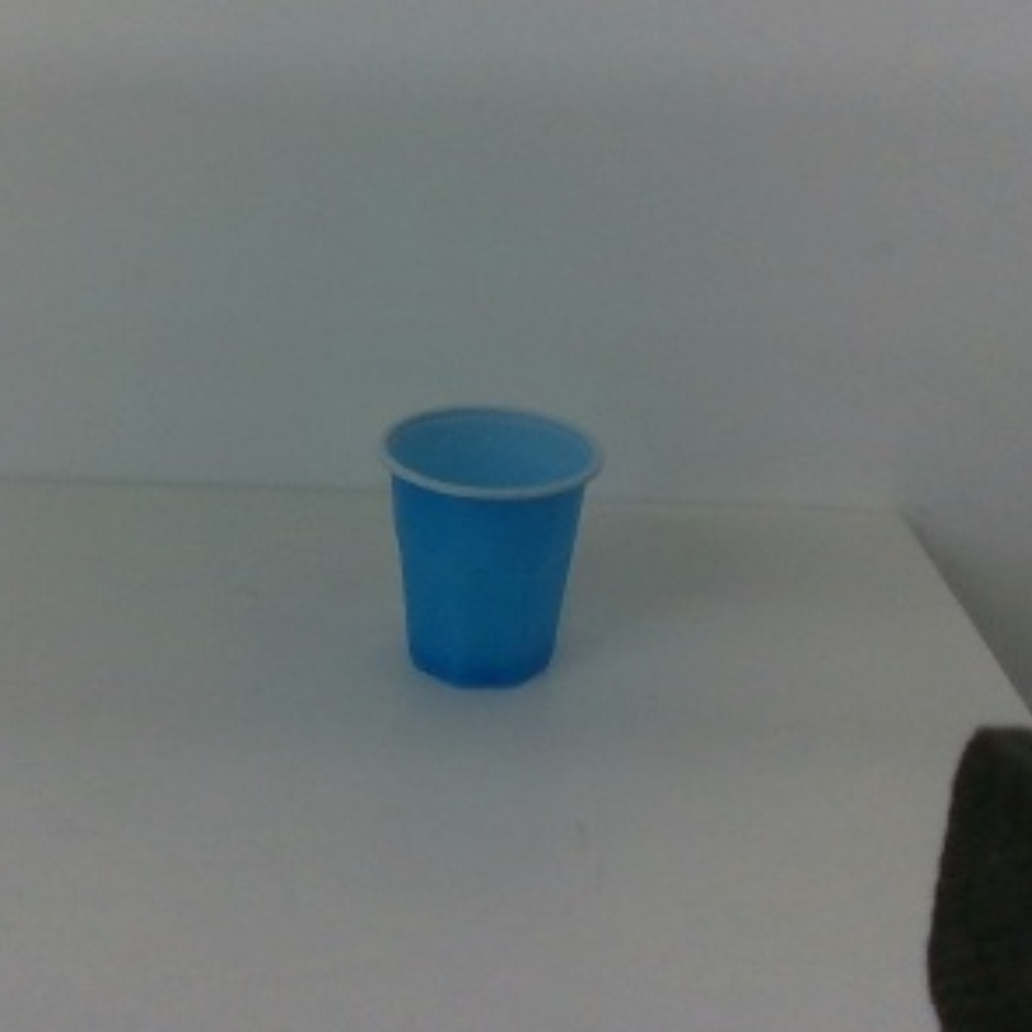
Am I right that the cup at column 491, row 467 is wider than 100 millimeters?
No
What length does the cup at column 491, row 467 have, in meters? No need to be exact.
0.09 meters end to end.
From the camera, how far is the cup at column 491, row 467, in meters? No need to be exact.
That's 0.53 meters.
